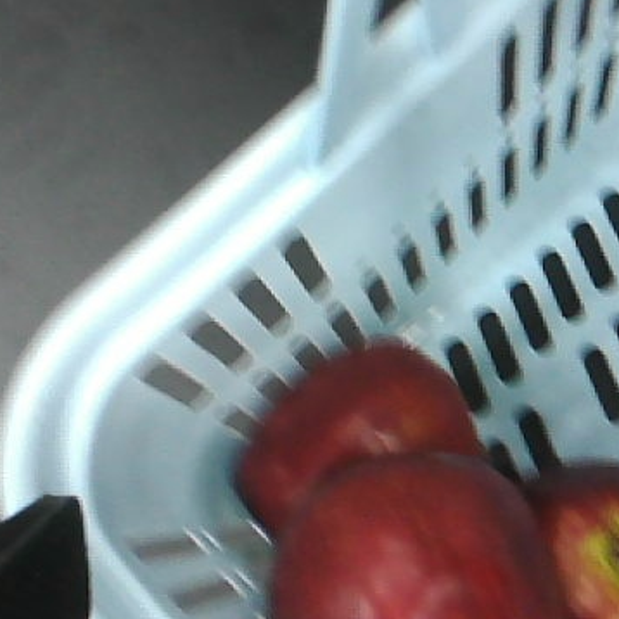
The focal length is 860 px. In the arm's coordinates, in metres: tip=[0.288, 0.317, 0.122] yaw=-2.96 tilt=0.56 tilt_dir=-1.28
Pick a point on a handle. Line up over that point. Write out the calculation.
Handle: at (446, 12)
Spot straight below the gripper: (422, 535)
Error right in the image ≈ 0.006 m
Error up in the image ≈ 0.125 m
Image right, in the arm's axes = (cos(yaw), sin(yaw)) = (cos(-2.96), sin(-2.96)) = (-0.984, -0.181)
Image up, in the arm's axes = (-sin(yaw), cos(yaw)) = (0.181, -0.984)
Move = error right · image right + error up · image up = 0.006 · (-0.984, -0.181) + 0.125 · (0.181, -0.984) = (0.017, -0.124) m
Goal = tip + move = (0.288, 0.317) + (0.017, -0.124) = (0.305, 0.193) m
Distance to move = √(0.017² + (-0.124)²) = 0.125 m
Already lined up (within 0.02 m)? 0.125 ≥ 0.02, so no
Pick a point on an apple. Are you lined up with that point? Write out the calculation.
Apple: at (415, 592)
Spot straight below the gripper: (422, 535)
Error right in the image ≈ -0.001 m
Error up in the image ≈ -0.013 m
Image right, in the arm's axes = (cos(yaw), sin(yaw)) = (cos(-2.96), sin(-2.96)) = (-0.984, -0.181)
Image up, in the arm's axes = (-sin(yaw), cos(yaw)) = (0.181, -0.984)
Move = error right · image right + error up · image up = -0.001 · (-0.984, -0.181) + (-0.013) · (0.181, -0.984) = (-0.001, 0.013) m
Goal = tip + move = (0.288, 0.317) + (-0.001, 0.013) = (0.287, 0.330) m
Distance to move = √((-0.001)² + 0.013²) = 0.013 m
Lined up (within 0.02 m)? 0.013 < 0.02, so yes
